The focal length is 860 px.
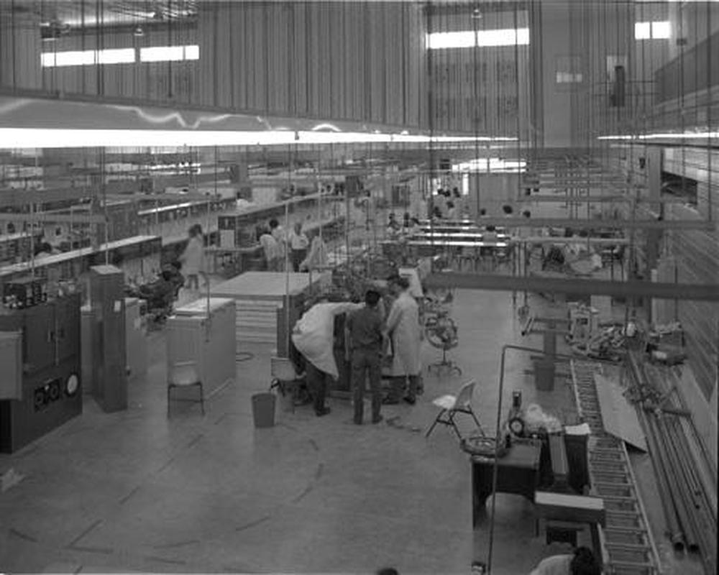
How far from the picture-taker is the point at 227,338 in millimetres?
10945

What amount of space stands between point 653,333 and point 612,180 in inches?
103

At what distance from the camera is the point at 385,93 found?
42.5ft

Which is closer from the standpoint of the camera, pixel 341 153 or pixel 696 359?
pixel 696 359

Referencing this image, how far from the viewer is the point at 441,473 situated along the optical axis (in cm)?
789

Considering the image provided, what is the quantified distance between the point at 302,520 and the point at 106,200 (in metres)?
8.28

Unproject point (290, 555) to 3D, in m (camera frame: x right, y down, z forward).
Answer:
(-0.51, 1.96, 6.31)

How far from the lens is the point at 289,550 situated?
6375mm

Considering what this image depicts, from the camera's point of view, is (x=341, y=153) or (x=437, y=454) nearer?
(x=437, y=454)

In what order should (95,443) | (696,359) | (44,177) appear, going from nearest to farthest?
(696,359) < (95,443) < (44,177)

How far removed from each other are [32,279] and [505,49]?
59.5ft

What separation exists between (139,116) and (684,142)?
590 cm

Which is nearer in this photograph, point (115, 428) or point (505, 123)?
point (115, 428)

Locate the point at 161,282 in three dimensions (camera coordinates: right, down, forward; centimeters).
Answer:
(-339, -8, 1472)

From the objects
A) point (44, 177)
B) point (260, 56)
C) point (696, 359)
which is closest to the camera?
point (696, 359)

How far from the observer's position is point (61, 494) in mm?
7402

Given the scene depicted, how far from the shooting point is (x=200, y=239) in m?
16.4

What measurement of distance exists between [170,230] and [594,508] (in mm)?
17064

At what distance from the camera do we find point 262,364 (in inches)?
476

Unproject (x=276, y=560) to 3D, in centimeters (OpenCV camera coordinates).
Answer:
(-60, 198, 624)

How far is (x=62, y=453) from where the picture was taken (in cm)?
845

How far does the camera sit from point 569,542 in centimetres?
615

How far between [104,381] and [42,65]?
713 cm
